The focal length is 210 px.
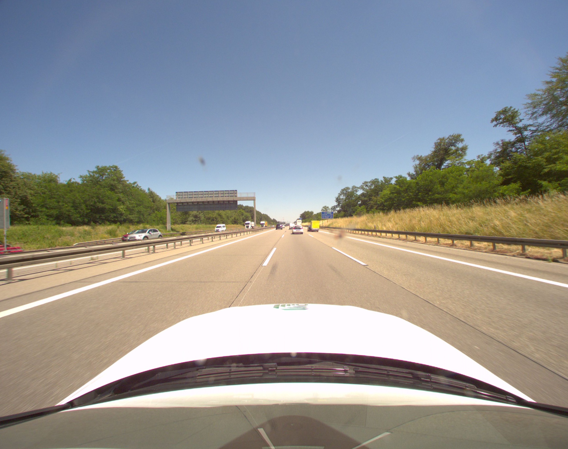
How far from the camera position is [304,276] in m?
5.94

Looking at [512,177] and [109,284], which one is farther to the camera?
[512,177]

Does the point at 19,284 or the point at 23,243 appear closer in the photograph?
the point at 19,284

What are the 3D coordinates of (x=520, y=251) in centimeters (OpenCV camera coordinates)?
(1059, 127, 969)

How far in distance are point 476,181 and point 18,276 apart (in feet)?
125

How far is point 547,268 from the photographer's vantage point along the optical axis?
6.88 metres

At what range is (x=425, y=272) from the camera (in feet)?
20.8

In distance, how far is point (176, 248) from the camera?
13591 millimetres

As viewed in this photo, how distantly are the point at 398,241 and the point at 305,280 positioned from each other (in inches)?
593

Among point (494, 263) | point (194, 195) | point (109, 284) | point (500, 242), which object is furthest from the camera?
point (194, 195)

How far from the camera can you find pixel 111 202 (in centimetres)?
4016

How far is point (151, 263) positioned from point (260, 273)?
16.0 feet

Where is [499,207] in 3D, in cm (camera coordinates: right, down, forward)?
(1452, -107, 1458)

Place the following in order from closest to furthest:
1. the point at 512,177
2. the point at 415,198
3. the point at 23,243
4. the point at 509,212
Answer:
the point at 509,212, the point at 23,243, the point at 512,177, the point at 415,198

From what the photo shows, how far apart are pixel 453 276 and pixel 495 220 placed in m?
10.1

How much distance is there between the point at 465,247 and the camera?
40.8 feet

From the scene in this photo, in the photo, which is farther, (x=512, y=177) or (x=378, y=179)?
(x=378, y=179)

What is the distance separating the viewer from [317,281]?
5.49m

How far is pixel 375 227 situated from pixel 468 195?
11.8m

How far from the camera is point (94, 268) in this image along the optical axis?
24.5 ft

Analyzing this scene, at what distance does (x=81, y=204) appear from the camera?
36465 millimetres

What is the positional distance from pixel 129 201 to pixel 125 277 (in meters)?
52.9

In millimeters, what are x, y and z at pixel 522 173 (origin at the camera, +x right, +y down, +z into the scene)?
(25625, -5365, 23214)
